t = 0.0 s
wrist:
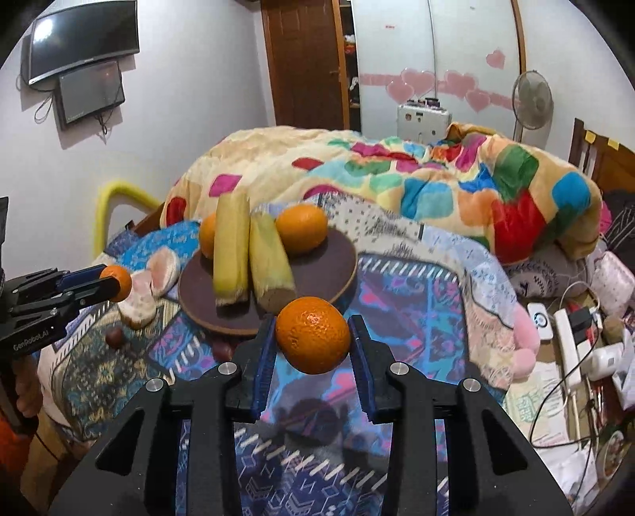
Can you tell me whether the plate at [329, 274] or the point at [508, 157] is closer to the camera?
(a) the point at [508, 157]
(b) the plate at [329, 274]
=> (b) the plate at [329, 274]
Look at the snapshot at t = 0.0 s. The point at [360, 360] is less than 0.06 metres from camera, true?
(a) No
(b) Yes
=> (a) No
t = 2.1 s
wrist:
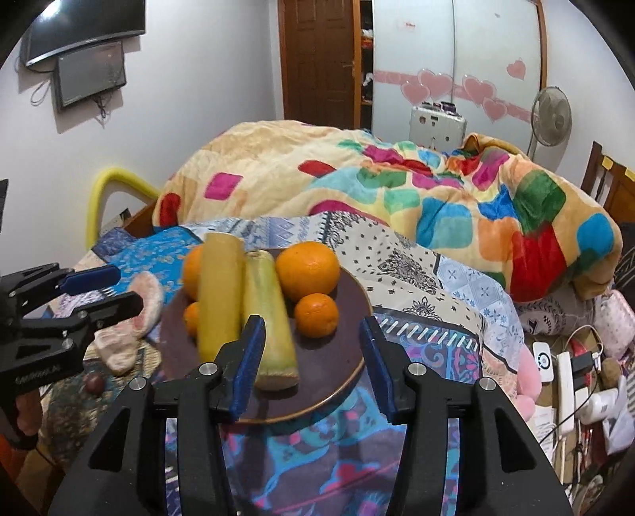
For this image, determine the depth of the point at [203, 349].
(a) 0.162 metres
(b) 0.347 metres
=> (a) 0.162 metres
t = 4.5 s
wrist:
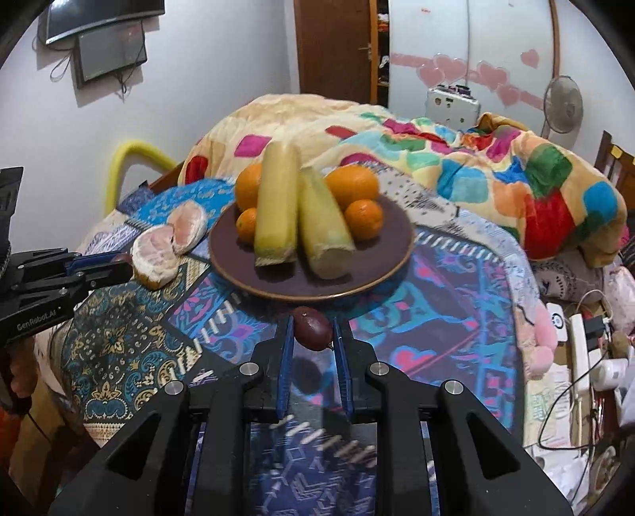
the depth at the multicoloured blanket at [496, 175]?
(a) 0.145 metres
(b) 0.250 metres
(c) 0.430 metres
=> (c) 0.430 metres
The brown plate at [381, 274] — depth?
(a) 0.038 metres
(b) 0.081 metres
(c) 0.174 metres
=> (c) 0.174 metres
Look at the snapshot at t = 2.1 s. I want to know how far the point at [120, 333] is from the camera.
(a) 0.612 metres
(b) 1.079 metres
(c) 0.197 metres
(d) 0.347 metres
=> (c) 0.197 metres
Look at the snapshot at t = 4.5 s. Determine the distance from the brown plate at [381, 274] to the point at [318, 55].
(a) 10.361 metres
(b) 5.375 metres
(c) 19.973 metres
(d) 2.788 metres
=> (d) 2.788 metres
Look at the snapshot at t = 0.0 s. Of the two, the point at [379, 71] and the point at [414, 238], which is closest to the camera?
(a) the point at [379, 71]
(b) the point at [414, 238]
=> (b) the point at [414, 238]
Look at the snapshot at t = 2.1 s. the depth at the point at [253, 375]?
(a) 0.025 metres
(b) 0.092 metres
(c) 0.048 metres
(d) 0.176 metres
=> (b) 0.092 metres
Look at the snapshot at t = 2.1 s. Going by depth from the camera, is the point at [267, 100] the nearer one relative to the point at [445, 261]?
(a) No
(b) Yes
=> (a) No
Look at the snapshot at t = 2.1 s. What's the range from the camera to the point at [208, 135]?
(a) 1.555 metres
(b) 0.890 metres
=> (a) 1.555 metres
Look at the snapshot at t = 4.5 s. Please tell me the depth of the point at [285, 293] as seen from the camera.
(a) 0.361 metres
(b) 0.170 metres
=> (b) 0.170 metres
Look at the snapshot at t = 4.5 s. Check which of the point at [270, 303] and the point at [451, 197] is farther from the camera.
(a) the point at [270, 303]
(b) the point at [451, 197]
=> (b) the point at [451, 197]
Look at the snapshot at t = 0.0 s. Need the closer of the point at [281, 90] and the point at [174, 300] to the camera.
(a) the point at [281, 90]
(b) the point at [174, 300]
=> (b) the point at [174, 300]
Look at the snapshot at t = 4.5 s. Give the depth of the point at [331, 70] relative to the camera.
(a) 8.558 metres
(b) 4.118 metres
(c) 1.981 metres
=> (c) 1.981 metres
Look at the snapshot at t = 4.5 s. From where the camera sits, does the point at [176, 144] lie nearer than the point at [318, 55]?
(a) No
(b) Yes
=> (b) Yes
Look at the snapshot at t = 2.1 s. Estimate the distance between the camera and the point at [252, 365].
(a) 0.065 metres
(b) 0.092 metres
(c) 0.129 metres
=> (b) 0.092 metres
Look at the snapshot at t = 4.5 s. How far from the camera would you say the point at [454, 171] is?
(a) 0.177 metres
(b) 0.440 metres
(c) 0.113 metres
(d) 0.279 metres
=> (b) 0.440 metres
